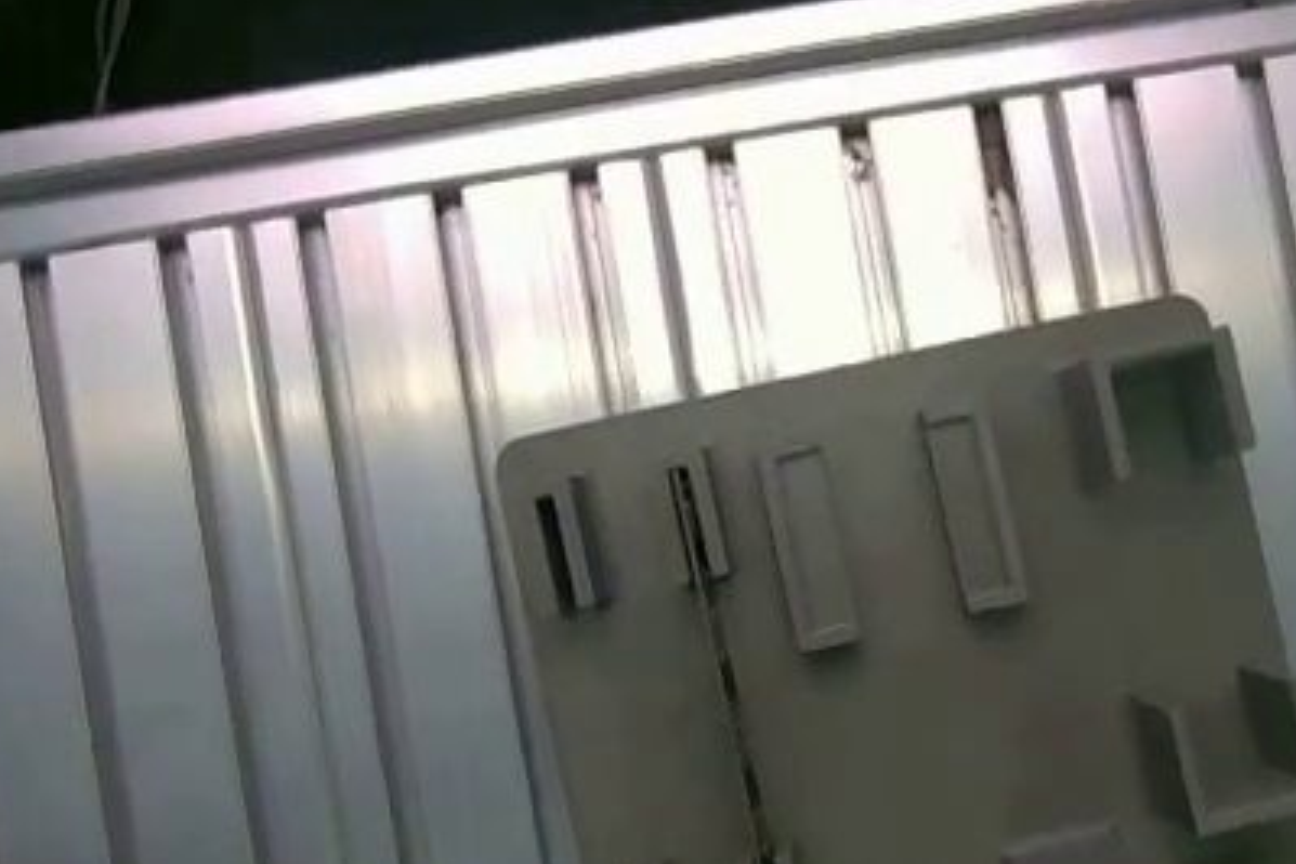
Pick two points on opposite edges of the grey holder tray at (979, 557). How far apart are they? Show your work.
Actual size ≈ 19.8 cm
Edge pixels: (576, 824), (1287, 672)
Size in pixels = √((1287 − 576)² + (824 − 672)²) = 727 px
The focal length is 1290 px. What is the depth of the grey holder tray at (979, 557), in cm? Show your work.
Distance from the camera = focal length × actual size ÷ size in pixels = 1290 × 19.8 ÷ 727 = 35.1 cm
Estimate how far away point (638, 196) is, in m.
0.372
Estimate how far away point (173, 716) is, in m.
0.361
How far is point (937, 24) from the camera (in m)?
0.374
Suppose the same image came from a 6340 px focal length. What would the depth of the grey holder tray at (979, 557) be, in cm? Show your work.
Distance from the camera = focal length × actual size ÷ size in pixels = 6340 × 19.8 ÷ 727 = 172.7 cm
